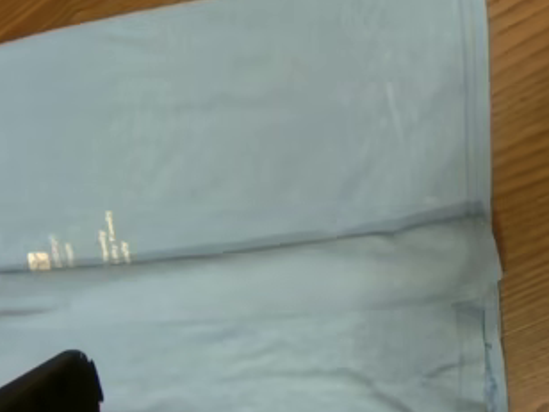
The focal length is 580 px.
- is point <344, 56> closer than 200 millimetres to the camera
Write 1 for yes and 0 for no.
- 0
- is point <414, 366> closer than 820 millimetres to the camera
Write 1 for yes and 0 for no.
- 1
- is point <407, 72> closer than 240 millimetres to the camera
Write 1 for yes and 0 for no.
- 0
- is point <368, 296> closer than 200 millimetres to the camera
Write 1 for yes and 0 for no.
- 0
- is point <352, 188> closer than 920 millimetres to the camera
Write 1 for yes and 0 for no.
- 1
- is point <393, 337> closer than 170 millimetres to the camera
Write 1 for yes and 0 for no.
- 0
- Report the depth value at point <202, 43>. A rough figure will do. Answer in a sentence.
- The range from the camera to point <202, 43> is 387 millimetres.
